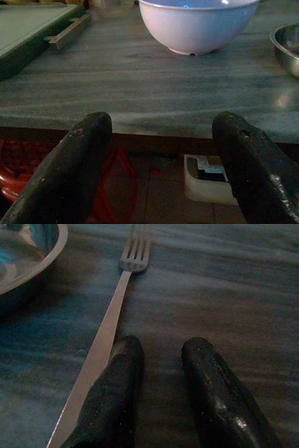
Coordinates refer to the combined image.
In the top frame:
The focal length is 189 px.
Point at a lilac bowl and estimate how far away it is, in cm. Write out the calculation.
Position in the image: (196, 23)
Edge pixels: (146, 27), (244, 27)
Size in pixels = 244 − 146 = 98 px
Actual size ≈ 11.2 cm
Depth = focal length × actual size ÷ size in pixels = 189 × 11.2 ÷ 98 = 21.6 cm
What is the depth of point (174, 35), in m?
0.219
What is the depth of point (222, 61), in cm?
23.3
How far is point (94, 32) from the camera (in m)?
0.304
